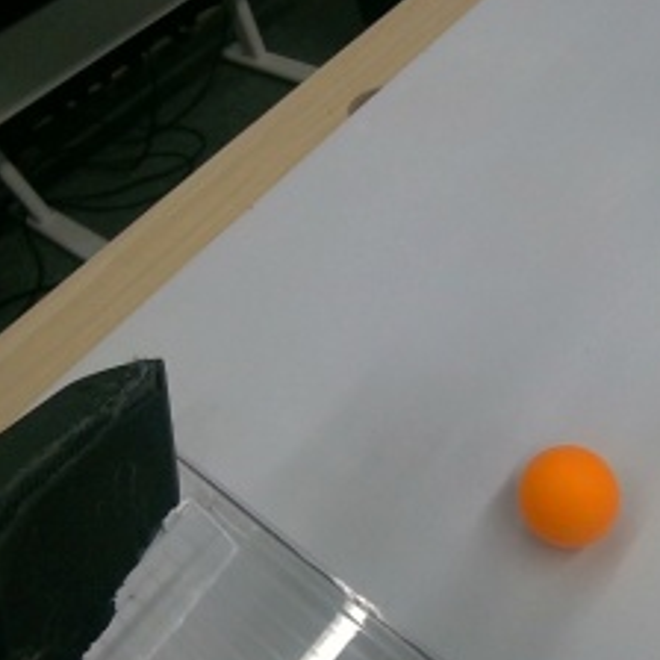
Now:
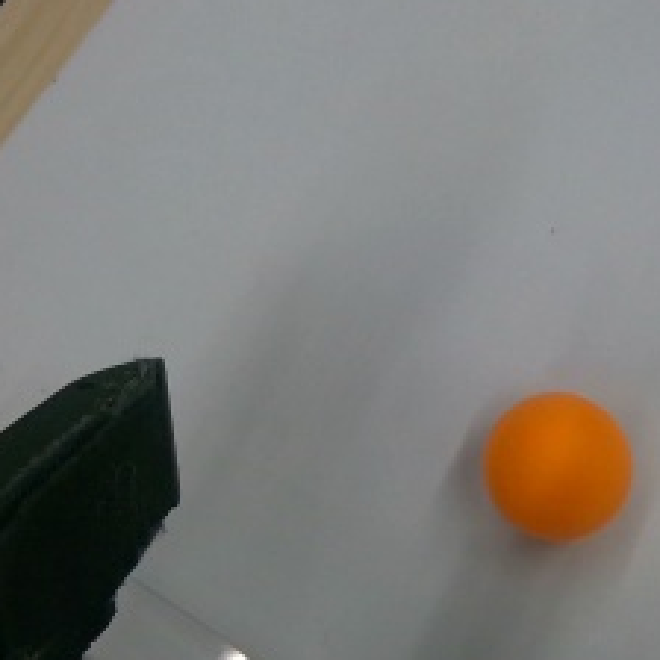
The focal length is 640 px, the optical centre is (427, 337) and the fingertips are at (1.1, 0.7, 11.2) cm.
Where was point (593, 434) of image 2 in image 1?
[593, 472]
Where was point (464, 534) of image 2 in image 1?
[497, 544]
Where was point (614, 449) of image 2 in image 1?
[607, 484]
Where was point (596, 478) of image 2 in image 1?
[592, 500]
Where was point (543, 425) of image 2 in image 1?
[557, 463]
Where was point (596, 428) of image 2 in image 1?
[596, 469]
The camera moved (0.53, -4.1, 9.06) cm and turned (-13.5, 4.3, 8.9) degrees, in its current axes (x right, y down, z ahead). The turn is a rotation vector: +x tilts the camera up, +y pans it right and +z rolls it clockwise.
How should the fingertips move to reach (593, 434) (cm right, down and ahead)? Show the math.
Same point in image 1: (593, 472)
Lens distortion: small
Corrected for the turn = (593, 472) rotated by (13.5, -4.3, -8.9) degrees = (547, 296)
Parallax in y = 296 − 434 = -138 px
Pixels from centre = 296 − 337 = -41 px
Depth = (focal length × move down − pixels from centre × move ahead) ÷ parallax = (640 × (-4.1) − (-41) × 9.06) ÷ (-138) = (-2624 − (-371.46)) ÷ (-138) = -2252.54 ÷ (-138) = 16.3 cm
Right of the camera = (x − centre x) × depth ÷ focal length = (593 − 427) × 16.3 ÷ 640 = 4.2 cm
Down from the camera = (y − centre y) × depth ÷ focal length = (434 − 337) × 16.3 ÷ 640 = 2.5 cm
From the fingertips = (right, down, depth) − fingertips = (4.2, 2.5, 16.3) − (1.1, 0.7, 11.2) = (3.1, 1.8, 5.1) cm
Would the fingertips close on that exact spot? no
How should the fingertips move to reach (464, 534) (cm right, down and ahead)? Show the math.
Same point in image 1: (497, 544)
Lens distortion: small
Corrected for the turn = (497, 544) rotated by (13.5, -4.3, -8.9) degrees = (465, 377)
Parallax in y = 377 − 534 = -157 px
Pixels from centre = 377 − 337 = 40 px
Depth = (focal length × move down − pixels from centre × move ahead) ÷ parallax = (640 × (-4.1) − 40 × 9.06) ÷ (-157) = (-2624 − 362.4) ÷ (-157) = -2986.4 ÷ (-157) = 19.0 cm
Right of the camera = (x − centre x) × depth ÷ focal length = (464 − 427) × 19.0 ÷ 640 = 1.1 cm
Down from the camera = (y − centre y) × depth ÷ focal length = (534 − 337) × 19.0 ÷ 640 = 5.8 cm
From the fingertips = (right, down, depth) − fingertips = (1.1, 5.8, 19.0) − (1.1, 0.7, 11.2) = (0.0, 5.1, 7.8) cm
Would the fingertips close on that exact spot? no
